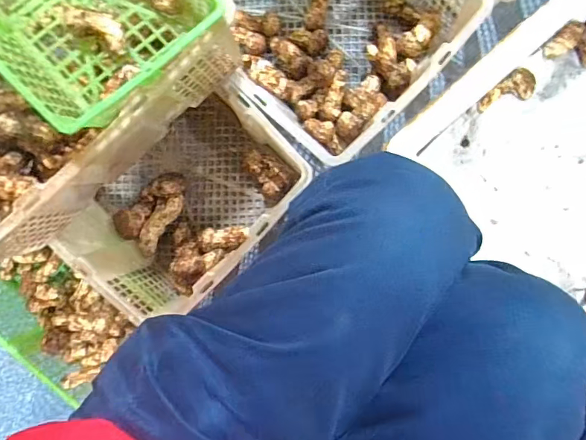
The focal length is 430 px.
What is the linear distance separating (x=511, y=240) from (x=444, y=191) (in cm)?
41.4

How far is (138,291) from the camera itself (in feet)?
2.375

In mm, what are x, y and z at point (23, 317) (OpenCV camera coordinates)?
(-494, 179, 859)

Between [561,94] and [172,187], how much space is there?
66.6cm

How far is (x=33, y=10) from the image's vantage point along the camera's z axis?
0.534m

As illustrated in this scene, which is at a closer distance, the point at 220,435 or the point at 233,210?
the point at 220,435

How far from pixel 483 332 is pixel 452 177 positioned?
1.321 feet

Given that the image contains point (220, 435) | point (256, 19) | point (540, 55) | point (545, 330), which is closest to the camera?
point (545, 330)

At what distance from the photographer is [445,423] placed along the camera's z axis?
0.993 feet

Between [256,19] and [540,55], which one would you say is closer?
[540,55]

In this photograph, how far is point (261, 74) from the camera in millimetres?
748

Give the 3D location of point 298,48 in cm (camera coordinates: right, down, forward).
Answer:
(1.2, -30.6, 76.0)

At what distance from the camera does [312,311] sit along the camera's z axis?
31.7 centimetres

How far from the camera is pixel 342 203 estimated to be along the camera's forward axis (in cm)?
33.2

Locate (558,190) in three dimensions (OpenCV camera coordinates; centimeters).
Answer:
(42.6, -4.7, 64.6)

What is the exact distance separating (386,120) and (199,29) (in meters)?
0.291

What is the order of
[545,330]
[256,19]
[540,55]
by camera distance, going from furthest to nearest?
[256,19], [540,55], [545,330]

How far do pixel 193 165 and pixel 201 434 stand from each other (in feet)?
1.851

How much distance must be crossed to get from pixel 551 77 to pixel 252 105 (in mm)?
478

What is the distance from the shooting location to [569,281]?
2.117 ft

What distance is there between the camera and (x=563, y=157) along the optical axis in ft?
2.119

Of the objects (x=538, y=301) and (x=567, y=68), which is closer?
(x=538, y=301)

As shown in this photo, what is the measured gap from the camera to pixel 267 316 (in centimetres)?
33.0
